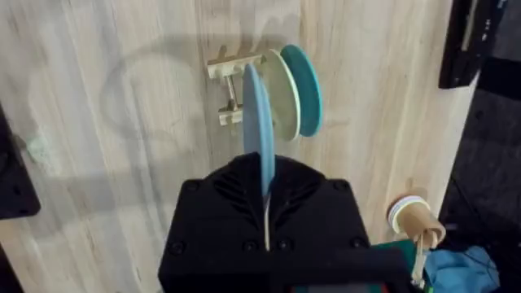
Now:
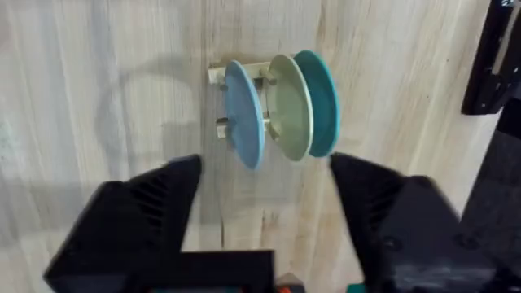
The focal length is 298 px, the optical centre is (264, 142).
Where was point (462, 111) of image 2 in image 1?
[439, 86]
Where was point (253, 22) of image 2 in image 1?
[242, 27]
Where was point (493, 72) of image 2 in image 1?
[462, 48]
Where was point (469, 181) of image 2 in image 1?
[452, 149]
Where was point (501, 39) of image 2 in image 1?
[467, 17]
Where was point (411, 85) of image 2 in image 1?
[389, 67]
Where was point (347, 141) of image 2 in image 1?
[335, 122]
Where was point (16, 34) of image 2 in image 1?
[43, 59]
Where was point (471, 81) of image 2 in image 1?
[445, 58]
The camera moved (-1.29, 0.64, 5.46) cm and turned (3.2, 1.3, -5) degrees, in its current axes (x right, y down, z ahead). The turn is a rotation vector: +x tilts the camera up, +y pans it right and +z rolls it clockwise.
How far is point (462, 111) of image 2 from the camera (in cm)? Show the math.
Same point in image 1: (439, 86)
Lens distortion: small
Corrected for the turn = (439, 86) rotated by (-3.2, -1.3, 5) degrees = (432, 118)
Disparity in x = 432 - 462 = -30 px
Pixels from centre = 432 - 264 = 168 px
Depth = (focal length · move right - pixels from centre · move ahead) / disparity = (298 · (-1.29) - 168 · 5.46) / (-30) = (-384.42 - 917.28) / (-30) = -1301.7 / (-30) = 43.4 cm
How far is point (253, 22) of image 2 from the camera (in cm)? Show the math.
Same point in image 1: (242, 27)
Lens distortion: small
Corrected for the turn = (242, 27) rotated by (-3.2, -1.3, 5) degrees = (245, 44)
Disparity in y = 44 - 22 = 22 px
Pixels from centre = 44 - 142 = -98 px
Depth = (focal length · move down - pixels from centre · move ahead) / disparity = (298 · 0.64 - (-98) · 5.46) / 22 = (190.72 - (-535.08)) / 22 = 725.8 / 22 = 33.0 cm
